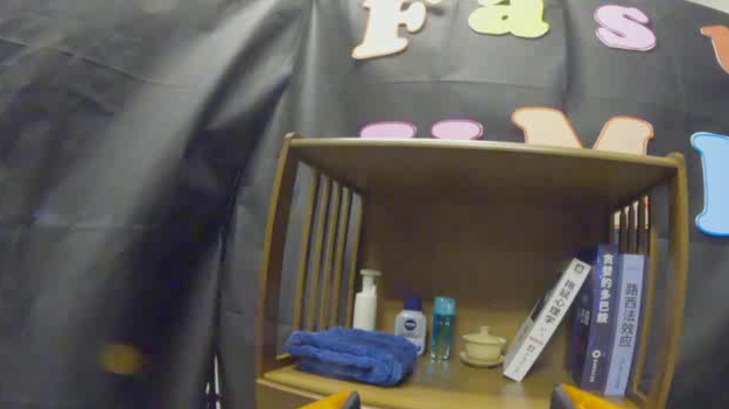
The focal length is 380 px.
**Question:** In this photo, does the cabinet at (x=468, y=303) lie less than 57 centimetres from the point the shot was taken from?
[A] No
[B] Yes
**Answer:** [A]

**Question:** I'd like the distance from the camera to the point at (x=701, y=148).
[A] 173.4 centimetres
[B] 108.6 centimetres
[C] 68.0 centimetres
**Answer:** [C]

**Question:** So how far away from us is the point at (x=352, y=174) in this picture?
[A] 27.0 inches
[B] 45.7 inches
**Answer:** [A]

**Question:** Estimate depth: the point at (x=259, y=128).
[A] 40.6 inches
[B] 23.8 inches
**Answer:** [A]

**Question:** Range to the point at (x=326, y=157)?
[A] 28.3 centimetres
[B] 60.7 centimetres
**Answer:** [B]

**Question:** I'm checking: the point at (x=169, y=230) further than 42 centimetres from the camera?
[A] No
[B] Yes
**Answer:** [B]

